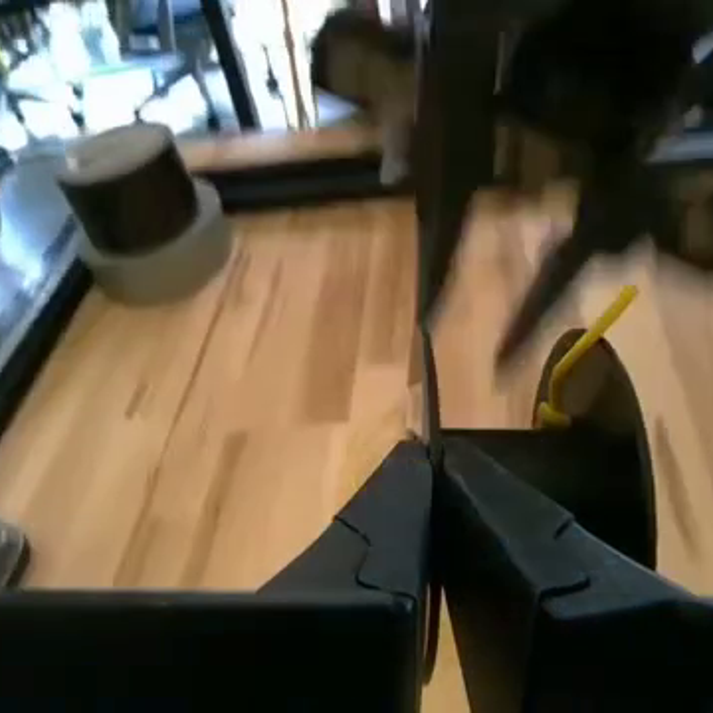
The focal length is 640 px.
### please estimate depth for the small dark spool
About 52.7 centimeters from the camera.

### how wide would u say the small dark spool is
Looks like 10.2 centimeters.

